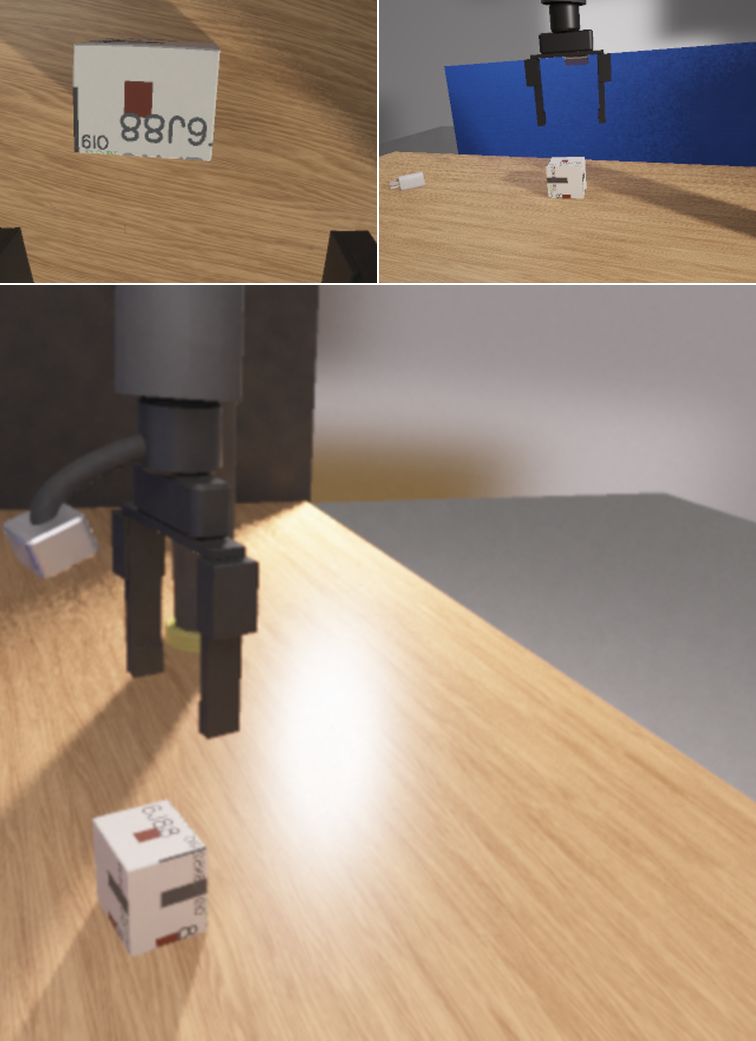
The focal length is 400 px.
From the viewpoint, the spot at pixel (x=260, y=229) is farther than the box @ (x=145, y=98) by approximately 3 inches.
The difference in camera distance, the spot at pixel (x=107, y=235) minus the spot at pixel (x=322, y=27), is 2 inches.
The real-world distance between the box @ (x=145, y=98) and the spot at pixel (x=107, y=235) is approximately 5 inches.
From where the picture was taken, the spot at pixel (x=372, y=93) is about 9 inches away.
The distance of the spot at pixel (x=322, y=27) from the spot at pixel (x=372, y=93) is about 2 inches.
